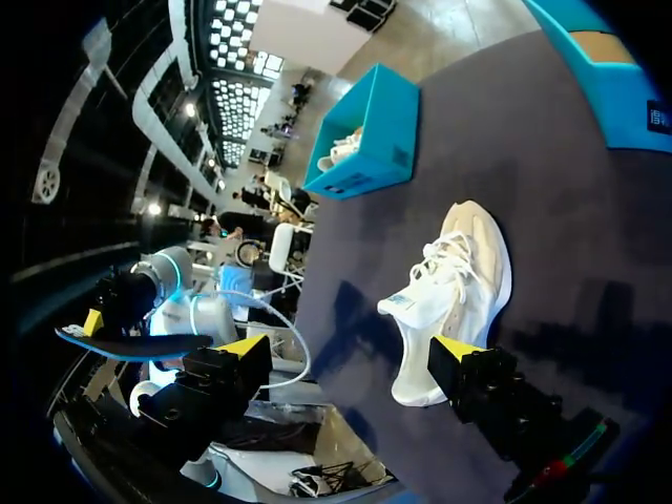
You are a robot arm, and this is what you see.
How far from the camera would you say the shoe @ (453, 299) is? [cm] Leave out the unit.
21
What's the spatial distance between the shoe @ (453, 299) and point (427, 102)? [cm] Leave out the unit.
49
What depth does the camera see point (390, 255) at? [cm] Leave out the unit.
48
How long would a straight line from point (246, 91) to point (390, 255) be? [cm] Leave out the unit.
753
